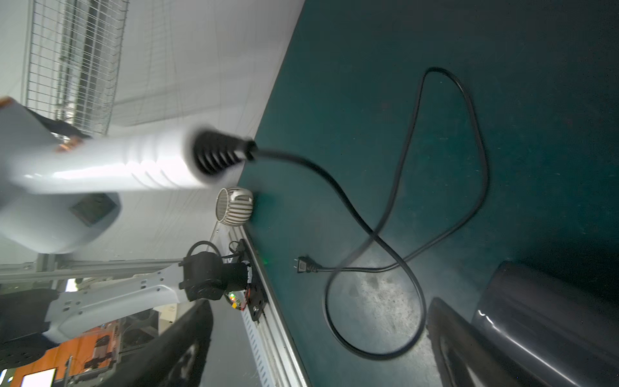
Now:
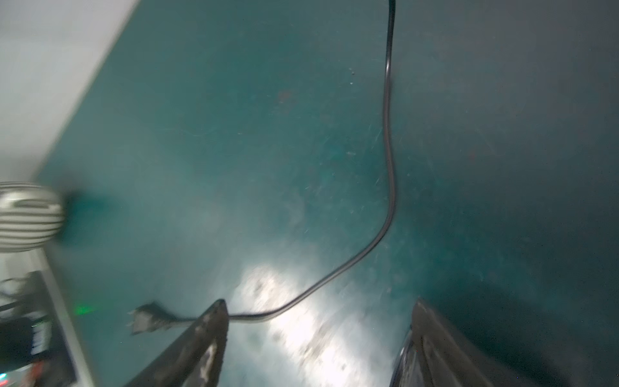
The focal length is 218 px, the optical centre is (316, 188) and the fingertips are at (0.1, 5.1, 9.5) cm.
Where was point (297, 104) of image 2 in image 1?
[394, 108]
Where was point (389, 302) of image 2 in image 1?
[484, 254]
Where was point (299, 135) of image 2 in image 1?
[398, 131]
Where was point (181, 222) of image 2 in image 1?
[320, 204]
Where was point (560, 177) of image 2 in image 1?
out of view
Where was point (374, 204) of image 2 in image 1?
[467, 176]
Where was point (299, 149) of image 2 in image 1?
[399, 142]
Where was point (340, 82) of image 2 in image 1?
[423, 86]
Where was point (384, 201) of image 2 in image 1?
[476, 173]
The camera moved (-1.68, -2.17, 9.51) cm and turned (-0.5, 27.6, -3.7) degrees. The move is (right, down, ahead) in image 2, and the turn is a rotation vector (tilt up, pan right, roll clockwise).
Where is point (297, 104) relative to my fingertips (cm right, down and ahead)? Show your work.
Match in image 1: (394, 108)
Lens distortion: small
With the camera's turn undone = (394, 108) rotated by (0.5, -27.6, 3.7) degrees = (291, 112)
Disparity in y = 112 - 104 = 8 px, too small to triangulate
Depth ≈ 25.6 cm
Right of the camera ≈ -2.2 cm
Down from the camera ≈ -9.2 cm
Offset = (right, down, depth) - fingertips = (-2.2, -9.2, 25.6) - (0.1, 5.1, 9.5) = (-2.3, -14.3, 16.1) cm
Is that point where the fingertips would close? no
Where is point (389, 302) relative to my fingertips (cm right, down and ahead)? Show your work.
Match in image 1: (484, 254)
Lens distortion: small
With the camera's turn undone = (484, 254) rotated by (0.5, -27.6, 3.7) degrees = (351, 245)
Disparity in y = 245 - 302 = -57 px
Pixels from centre = 245 - 188 = 57 px
Depth = (focal length * move down - pixels from centre * move ahead) / disparity = (218 * (-2.17) - 57 * 9.51) / (-57) = (-473.06 - 542.07) / (-57) = -1015.13 / (-57) = 17.8 cm
Right of the camera ≈ 6.0 cm
Down from the camera ≈ 8.8 cm
Offset = (right, down, depth) - fingertips = (6.0, 8.8, 17.8) - (0.1, 5.1, 9.5) = (5.9, 3.7, 8.3) cm
Is that point where the fingertips would close? no
